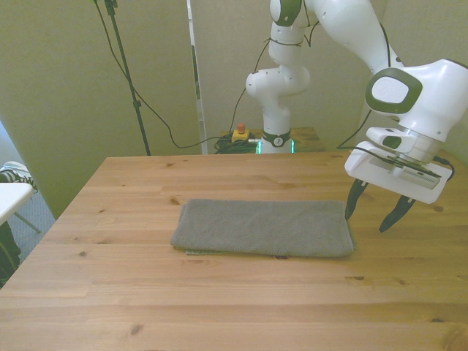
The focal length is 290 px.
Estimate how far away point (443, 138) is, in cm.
52.5
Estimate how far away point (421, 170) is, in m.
0.57
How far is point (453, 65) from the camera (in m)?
0.49
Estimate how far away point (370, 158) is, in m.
0.57
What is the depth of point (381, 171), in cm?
57.7
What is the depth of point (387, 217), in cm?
63.4
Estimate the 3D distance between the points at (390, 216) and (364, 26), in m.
0.42
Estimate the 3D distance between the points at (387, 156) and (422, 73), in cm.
16.1
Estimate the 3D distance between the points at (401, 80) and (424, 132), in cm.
10.7
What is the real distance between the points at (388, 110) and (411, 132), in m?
0.06
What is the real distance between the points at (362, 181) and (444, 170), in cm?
15.3
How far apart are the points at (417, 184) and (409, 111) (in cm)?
14.9
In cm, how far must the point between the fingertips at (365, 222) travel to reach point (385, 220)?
4.5
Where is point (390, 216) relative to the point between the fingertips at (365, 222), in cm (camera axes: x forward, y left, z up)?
-1.2, -4.9, 1.5
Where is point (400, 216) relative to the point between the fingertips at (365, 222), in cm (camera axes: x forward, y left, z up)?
-2.4, -6.4, 1.8
